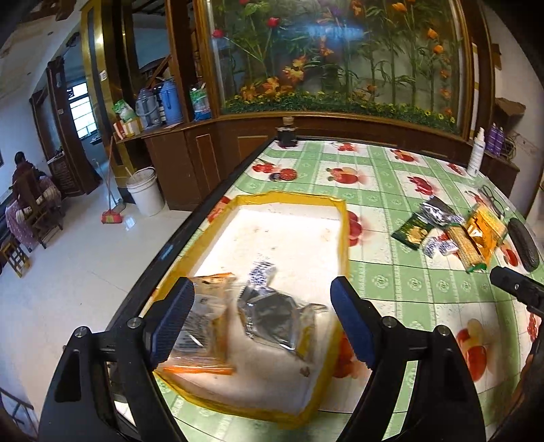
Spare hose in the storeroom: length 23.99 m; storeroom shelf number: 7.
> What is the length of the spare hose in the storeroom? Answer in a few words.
23.99 m
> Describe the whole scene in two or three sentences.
A table with a green and white checked covering holds a large tray with a few clear plastic packages in it, and more small packets lie at the far right of the table. Behind it is dark wooden framing around a panel decorated with flowers and green stems. On the left, a pale floor has a bucket standing on it, and a person sits further back.
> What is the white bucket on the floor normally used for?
It is normally used for holding or carrying water and other things.
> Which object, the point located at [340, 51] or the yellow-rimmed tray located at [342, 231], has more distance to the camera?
The point located at [340, 51]
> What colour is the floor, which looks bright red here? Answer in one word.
White
